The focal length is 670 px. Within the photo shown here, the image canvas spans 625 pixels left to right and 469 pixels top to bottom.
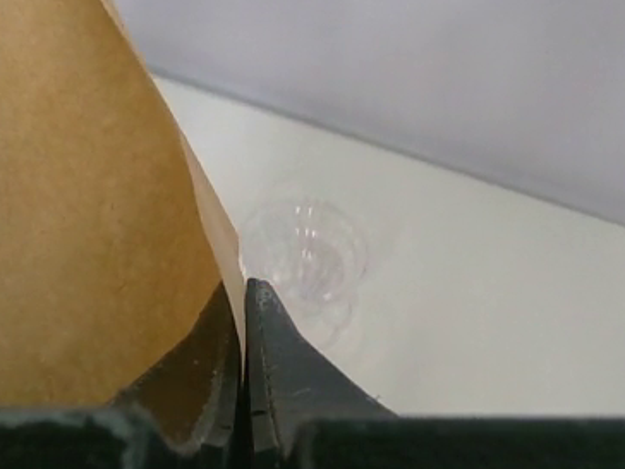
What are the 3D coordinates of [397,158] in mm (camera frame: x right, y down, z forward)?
(87, -79, 708)

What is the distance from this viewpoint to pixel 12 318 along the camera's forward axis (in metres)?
0.14

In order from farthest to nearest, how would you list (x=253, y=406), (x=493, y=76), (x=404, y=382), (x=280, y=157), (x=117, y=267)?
(x=280, y=157)
(x=493, y=76)
(x=404, y=382)
(x=117, y=267)
(x=253, y=406)

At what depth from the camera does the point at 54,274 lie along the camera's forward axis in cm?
13.8

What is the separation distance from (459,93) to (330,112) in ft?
0.47

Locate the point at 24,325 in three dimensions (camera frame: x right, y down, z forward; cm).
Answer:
(-6.1, 1.9, 13.9)

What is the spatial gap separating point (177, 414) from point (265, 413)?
10 mm

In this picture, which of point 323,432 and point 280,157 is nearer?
point 323,432

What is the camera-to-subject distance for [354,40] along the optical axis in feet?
2.14

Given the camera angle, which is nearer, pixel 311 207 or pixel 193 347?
pixel 193 347

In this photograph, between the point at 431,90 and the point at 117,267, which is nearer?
the point at 117,267

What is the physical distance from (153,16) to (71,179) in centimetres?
65.0

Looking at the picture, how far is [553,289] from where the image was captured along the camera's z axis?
0.62 m

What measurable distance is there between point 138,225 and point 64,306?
0.02m

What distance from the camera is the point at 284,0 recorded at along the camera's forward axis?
2.131 feet

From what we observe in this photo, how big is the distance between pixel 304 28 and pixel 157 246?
0.57 m

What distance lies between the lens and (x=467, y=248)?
0.64 meters

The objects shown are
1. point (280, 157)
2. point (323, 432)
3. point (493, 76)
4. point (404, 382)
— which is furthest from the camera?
point (280, 157)

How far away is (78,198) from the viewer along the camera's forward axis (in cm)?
13.6

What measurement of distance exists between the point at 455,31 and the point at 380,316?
0.855 feet

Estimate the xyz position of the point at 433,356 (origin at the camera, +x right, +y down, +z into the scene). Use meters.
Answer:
(0.098, 0.100, 0.565)

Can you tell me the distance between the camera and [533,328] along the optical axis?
589 millimetres

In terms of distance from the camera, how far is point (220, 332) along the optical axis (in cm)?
11.0
